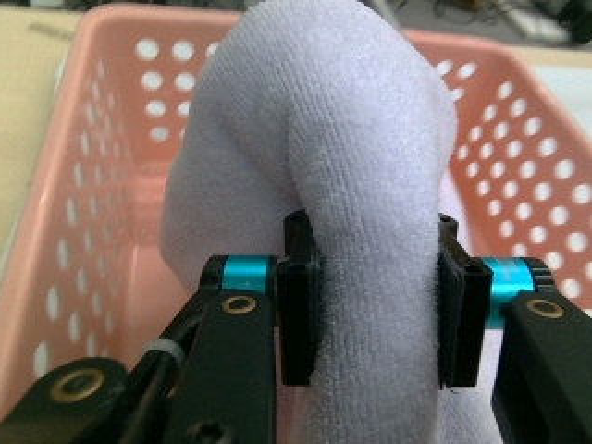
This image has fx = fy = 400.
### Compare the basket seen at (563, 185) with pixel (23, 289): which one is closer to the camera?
Pixel (23, 289), I think.

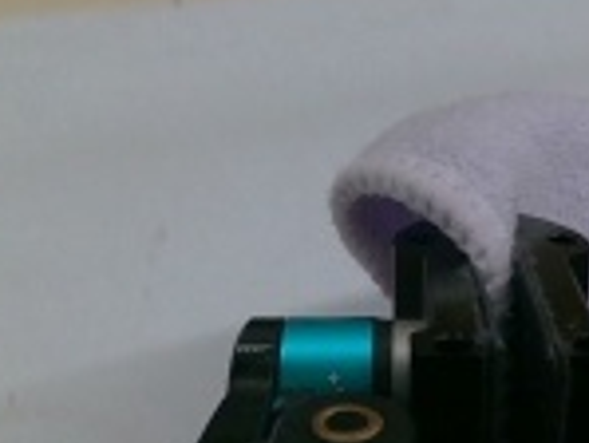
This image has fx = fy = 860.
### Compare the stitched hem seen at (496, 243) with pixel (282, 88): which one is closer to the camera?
The stitched hem seen at (496, 243), I think.

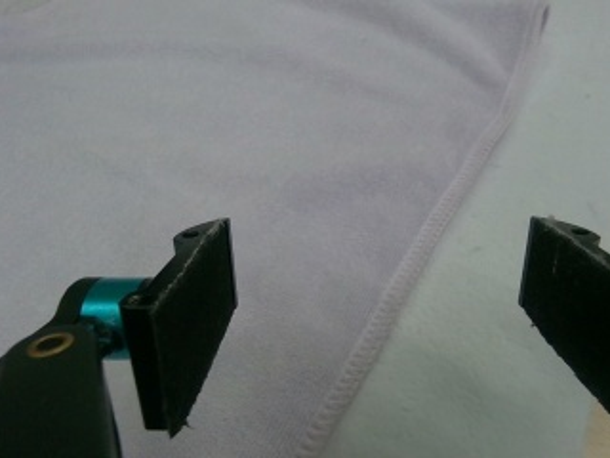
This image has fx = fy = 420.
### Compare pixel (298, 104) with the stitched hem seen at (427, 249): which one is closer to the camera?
The stitched hem seen at (427, 249), I think.

